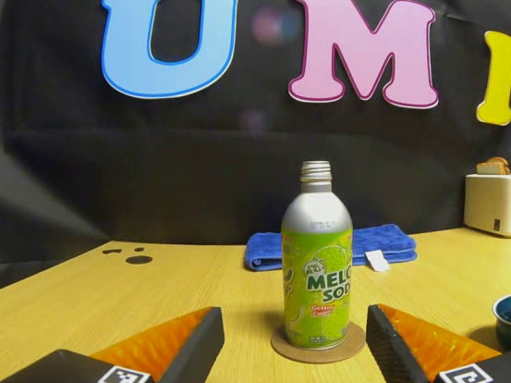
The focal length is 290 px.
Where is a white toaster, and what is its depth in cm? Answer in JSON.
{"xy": [502, 195], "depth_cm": 59.0}
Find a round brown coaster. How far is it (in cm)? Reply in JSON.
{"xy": [350, 346], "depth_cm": 24.3}
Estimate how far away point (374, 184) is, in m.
0.658
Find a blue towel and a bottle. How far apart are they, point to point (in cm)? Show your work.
Blue towel: at (387, 240), depth ≈ 58.6 cm
Bottle: at (317, 221), depth ≈ 23.8 cm
Offset across the image ≈ 21.0 cm
Depth offset = 58.6 − 23.8 = 34.8 cm
Distance = √(offset across the image² + depth offset²) = √(21.0² + 34.8²) = 40.6 cm
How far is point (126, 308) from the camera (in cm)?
31.1
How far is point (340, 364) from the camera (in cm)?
21.4
